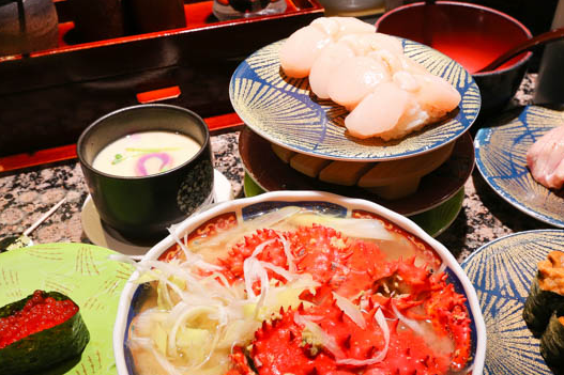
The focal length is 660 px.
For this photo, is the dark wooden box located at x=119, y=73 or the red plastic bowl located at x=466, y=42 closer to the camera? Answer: the dark wooden box
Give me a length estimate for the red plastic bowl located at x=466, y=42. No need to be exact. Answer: 115 millimeters
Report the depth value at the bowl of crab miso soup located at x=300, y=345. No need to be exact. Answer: 300 millimeters
